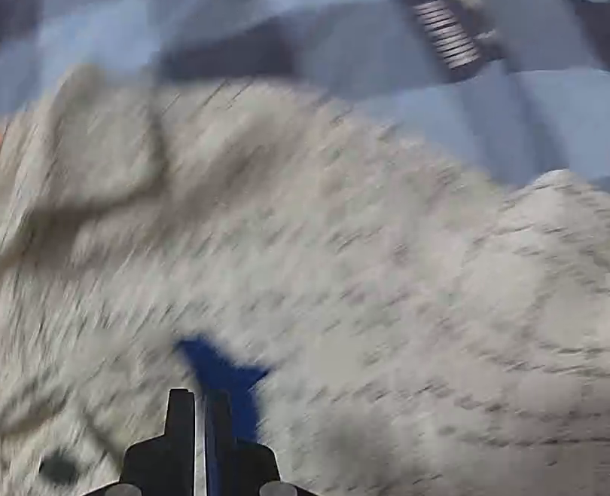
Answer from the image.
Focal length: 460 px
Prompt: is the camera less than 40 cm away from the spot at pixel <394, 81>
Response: Yep

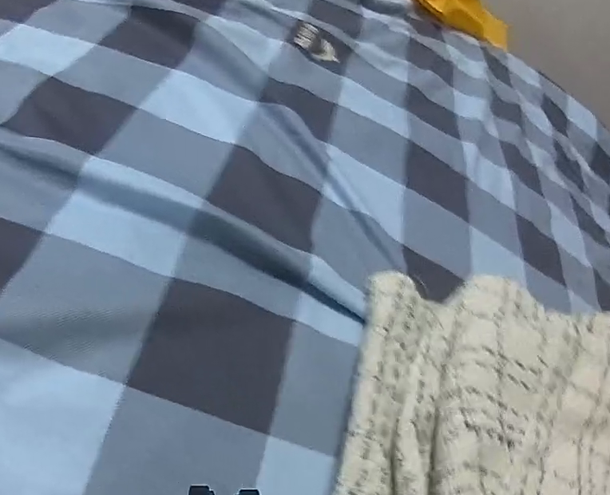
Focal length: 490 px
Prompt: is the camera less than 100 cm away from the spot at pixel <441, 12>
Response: Yep

